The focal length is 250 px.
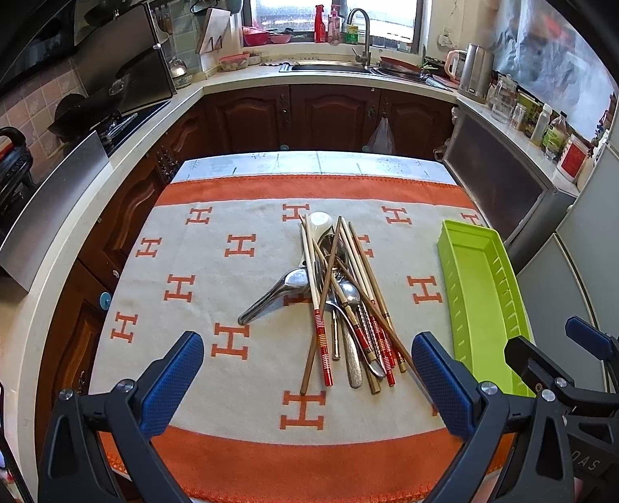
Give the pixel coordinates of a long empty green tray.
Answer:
(481,297)

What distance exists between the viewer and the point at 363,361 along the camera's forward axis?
26.0 cm

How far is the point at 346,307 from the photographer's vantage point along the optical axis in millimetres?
283

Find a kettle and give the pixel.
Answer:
(473, 72)

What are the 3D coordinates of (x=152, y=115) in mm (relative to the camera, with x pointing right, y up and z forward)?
(-487, 436, 575)

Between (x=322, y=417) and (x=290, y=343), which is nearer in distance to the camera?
(x=322, y=417)

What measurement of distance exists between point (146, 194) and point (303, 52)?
3.937ft

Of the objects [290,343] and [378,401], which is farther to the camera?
[290,343]

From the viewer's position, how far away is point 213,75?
918 millimetres

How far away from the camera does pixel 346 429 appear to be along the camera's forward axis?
21.1 cm

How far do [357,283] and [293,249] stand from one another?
0.355ft

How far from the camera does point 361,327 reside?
0.280 metres

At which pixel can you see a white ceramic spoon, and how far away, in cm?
(319, 223), 37.3 cm

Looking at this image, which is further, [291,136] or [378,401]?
[291,136]

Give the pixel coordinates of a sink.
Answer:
(331, 68)

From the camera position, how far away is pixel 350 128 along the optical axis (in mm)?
964

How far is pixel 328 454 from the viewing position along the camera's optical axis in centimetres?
19.2

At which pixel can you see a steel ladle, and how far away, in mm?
(276, 295), 296 mm

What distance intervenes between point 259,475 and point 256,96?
42.82 inches

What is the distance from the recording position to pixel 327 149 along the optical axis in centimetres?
104.5

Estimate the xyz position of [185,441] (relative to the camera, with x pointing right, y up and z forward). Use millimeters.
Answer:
(-139, -211, 190)

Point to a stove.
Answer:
(105, 129)

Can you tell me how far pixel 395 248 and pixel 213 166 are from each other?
438 mm
